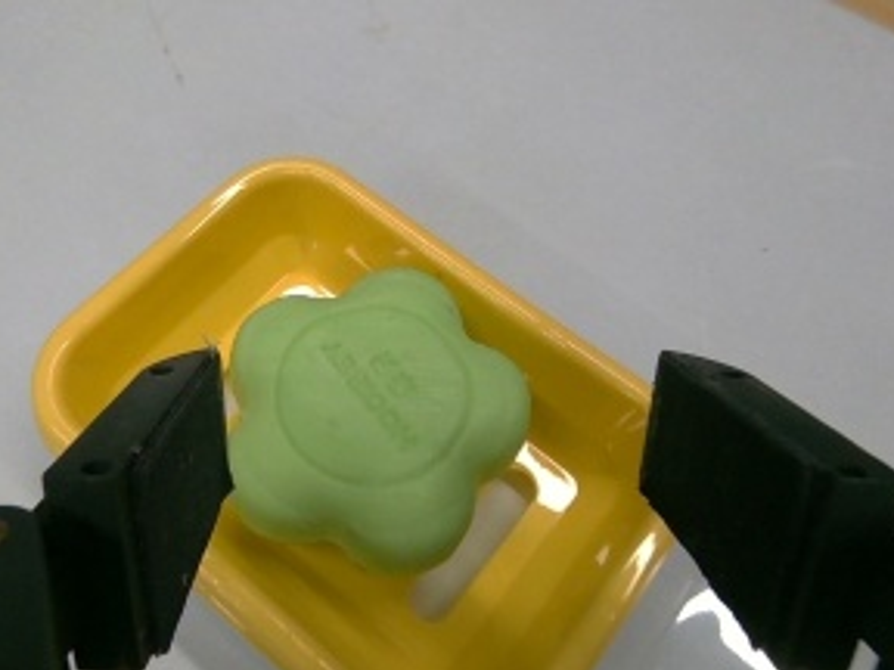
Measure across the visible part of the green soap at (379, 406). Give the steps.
Actual size: about 6.3 cm
Opposite edges: (373, 571), (384, 270)
Apparent size = sqrt((384 - 373)^2 + (571 - 270)^2) = 301 px
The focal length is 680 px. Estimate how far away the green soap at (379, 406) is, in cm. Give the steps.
Distance = focal length * actual size / apparent size = 680 * 6.3 / 301 = 14.2 cm
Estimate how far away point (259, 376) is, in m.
0.14
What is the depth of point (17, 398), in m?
0.18
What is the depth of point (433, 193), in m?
0.21
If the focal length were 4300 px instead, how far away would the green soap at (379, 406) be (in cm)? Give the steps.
Distance = focal length * actual size / apparent size = 4300 * 6.3 / 301 = 90.0 cm
